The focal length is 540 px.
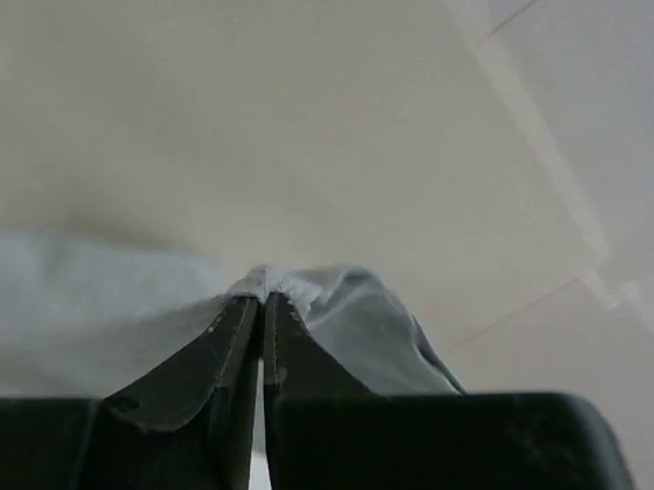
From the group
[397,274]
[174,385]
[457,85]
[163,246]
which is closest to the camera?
[174,385]

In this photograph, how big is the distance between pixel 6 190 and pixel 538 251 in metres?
0.747

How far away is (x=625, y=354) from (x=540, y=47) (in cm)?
59.4

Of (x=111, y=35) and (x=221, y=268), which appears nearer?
(x=111, y=35)

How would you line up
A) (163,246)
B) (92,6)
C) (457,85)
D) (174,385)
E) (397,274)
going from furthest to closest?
(397,274) → (163,246) → (457,85) → (92,6) → (174,385)

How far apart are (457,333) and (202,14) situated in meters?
0.740

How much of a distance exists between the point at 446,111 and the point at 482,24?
98 mm

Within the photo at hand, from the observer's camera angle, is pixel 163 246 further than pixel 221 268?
No

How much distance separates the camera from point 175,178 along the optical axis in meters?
0.589

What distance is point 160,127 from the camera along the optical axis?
53.4 centimetres

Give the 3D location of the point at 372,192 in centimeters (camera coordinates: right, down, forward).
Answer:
(5.6, -6.6, 68.1)

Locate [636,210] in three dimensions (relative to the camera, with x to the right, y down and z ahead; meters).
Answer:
(0.470, -0.053, 0.864)

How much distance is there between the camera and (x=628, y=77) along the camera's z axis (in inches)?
26.08

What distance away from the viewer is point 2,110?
478 mm

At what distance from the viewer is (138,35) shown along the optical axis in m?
0.461

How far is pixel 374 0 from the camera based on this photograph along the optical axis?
49.5cm

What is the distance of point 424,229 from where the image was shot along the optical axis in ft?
2.502

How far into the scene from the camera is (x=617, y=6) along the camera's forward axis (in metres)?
0.586

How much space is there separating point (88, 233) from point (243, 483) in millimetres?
587

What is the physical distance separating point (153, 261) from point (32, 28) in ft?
1.060

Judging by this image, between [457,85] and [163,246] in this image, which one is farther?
[163,246]

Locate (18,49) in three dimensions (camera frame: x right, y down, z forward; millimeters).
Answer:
(-266, -170, 443)

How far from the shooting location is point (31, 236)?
599 mm
